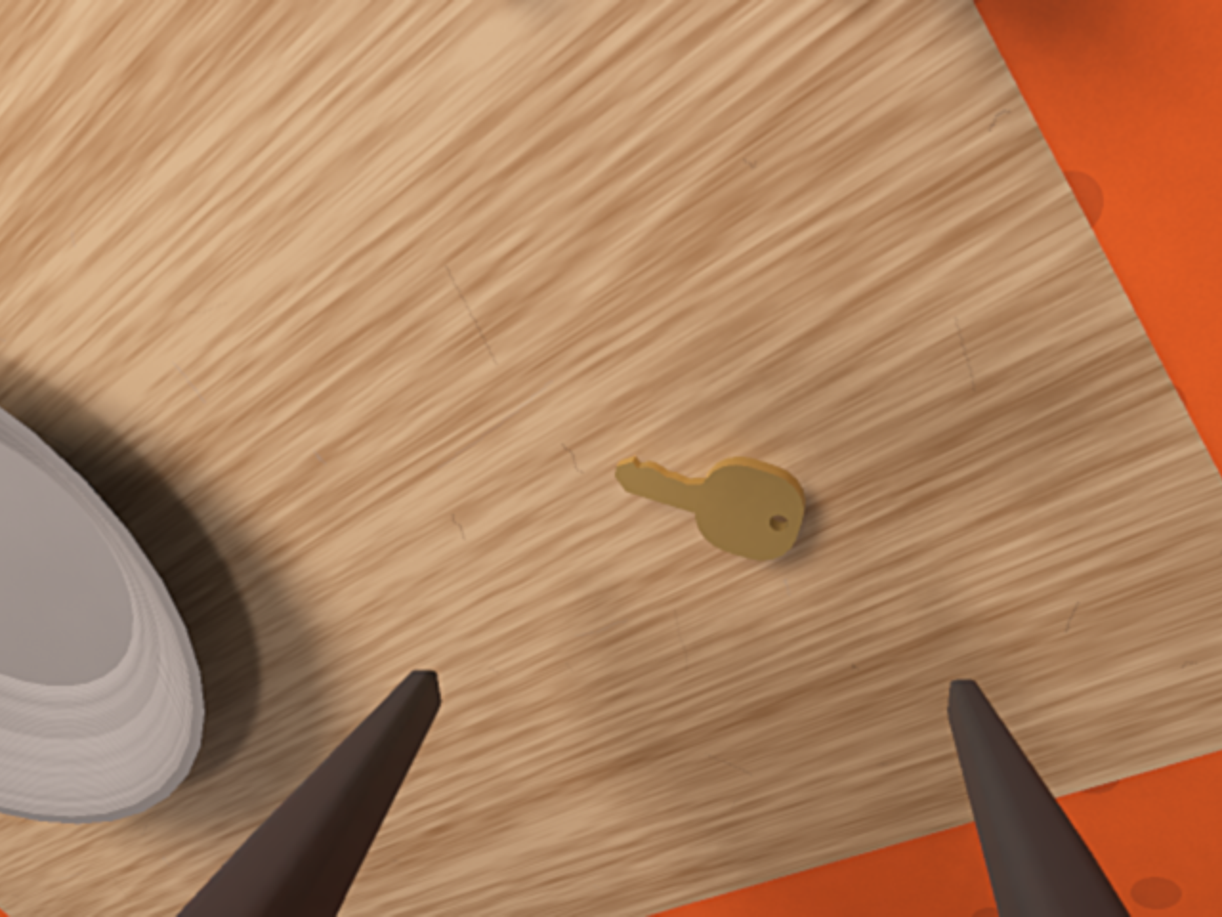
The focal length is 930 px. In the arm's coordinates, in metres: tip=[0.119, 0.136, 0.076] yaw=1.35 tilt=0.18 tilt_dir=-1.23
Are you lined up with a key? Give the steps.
Key: pixel (728, 501)
Going straight down, the gripper lands at: (779, 433)
Error right in the image ≈ -0.010 m
Error up in the image ≈ -0.015 m
Image right, in the arm's axes = (cos(yaw), sin(yaw)) = (cos(1.35), sin(1.35)) = (0.219, 0.976)
Image up, in the arm's axes = (-sin(yaw), cos(yaw)) = (-0.976, 0.219)
Move = error right × image right + error up × image up = -0.010 × (0.219, 0.976) + (-0.015) × (-0.976, 0.219) = (0.012, -0.013) m
Goal = tip + move = (0.119, 0.136) + (0.012, -0.013) = (0.131, 0.123) m
Distance to move = √(0.012² + (-0.013)²) = 0.018 m
Lined up (within 0.02 m)? 0.018 < 0.02, so yes
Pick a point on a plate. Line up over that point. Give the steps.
Plate: pixel (44, 631)
Going straight down, the gripper lands at: (779, 433)
Error right in the image ≈ -0.200 m
Error up in the image ≈ -0.077 m
Image right, in the arm's axes = (cos(yaw), sin(yaw)) = (cos(1.35), sin(1.35)) = (0.219, 0.976)
Image up, in the arm's axes = (-sin(yaw), cos(yaw)) = (-0.976, 0.219)
Move = error right × image right + error up × image up = -0.200 × (0.219, 0.976) + (-0.077) × (-0.976, 0.219) = (0.031, -0.212) m
Goal = tip + move = (0.119, 0.136) + (0.031, -0.212) = (0.150, -0.076) m
Distance to move = √(0.031² + (-0.212)²) = 0.214 m
Lined up before moving (within 0.02 m)? 0.214 ≥ 0.02, so no
